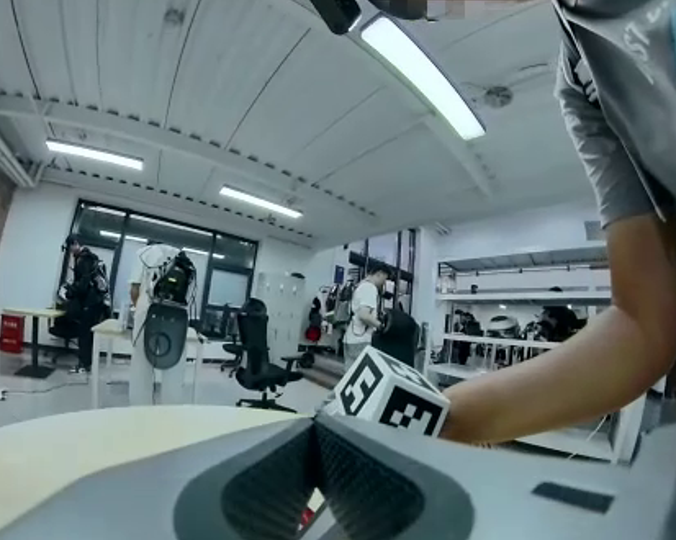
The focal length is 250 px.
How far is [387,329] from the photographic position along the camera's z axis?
1404 mm

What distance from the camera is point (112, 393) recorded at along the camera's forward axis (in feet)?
5.18

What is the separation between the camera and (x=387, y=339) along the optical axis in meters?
1.41

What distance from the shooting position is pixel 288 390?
8.940 ft
